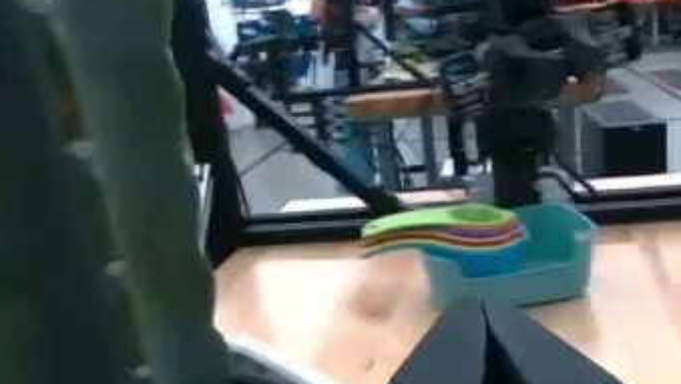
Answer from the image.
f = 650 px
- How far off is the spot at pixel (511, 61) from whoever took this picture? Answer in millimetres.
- 533 mm
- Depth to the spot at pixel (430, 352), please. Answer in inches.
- 3.1 in
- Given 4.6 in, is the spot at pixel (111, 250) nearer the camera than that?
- no
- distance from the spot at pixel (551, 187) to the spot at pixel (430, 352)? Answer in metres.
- 0.701 m
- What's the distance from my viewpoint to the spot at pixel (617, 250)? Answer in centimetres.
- 63.4 cm
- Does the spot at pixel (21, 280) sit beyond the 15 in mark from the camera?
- no
